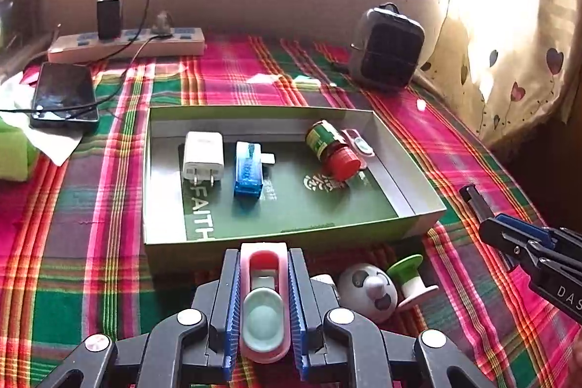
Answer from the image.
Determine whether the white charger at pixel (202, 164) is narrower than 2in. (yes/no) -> Yes.
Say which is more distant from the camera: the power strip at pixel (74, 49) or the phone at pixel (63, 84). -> The power strip.
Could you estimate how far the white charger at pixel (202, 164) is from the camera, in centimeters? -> 23.6cm.
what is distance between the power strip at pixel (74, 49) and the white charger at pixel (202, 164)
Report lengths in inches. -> 12.8in.
